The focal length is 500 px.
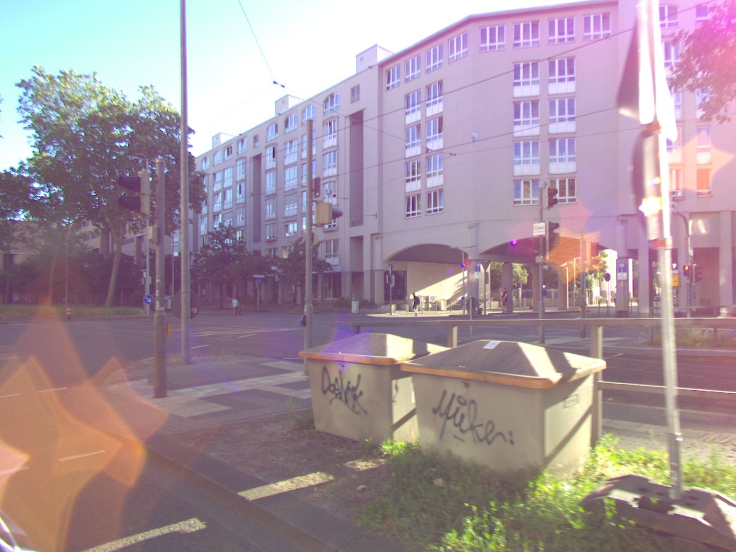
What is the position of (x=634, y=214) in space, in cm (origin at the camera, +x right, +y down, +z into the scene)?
(1732, -388, 3129)

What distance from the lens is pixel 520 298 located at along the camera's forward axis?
55063mm

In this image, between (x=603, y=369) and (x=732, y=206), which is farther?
(x=732, y=206)

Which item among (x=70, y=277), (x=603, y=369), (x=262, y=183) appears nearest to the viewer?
(x=603, y=369)

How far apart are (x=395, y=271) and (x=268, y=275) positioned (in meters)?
12.3

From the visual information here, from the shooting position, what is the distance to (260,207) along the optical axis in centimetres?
6005

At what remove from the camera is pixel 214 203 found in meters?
68.0

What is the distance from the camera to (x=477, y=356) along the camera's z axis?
11759 millimetres

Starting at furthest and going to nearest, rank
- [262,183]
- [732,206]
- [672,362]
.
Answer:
[262,183]
[732,206]
[672,362]

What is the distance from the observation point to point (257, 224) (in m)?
59.8

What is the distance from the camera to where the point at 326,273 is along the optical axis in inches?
1666

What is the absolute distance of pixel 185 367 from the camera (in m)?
9.83

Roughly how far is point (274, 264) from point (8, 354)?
33375mm

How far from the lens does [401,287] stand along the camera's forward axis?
49489mm

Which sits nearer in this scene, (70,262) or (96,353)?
(96,353)

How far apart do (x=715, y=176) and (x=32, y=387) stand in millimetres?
35711

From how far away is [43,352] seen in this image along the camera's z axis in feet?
45.8

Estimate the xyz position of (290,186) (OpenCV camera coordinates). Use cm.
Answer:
(-800, -914, 5309)

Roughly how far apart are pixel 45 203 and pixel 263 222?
788 inches

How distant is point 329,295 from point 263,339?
1422 inches

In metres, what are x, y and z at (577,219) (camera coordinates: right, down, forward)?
(14.15, -3.71, 32.74)

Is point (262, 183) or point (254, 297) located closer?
point (254, 297)

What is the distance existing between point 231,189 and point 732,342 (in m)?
58.9
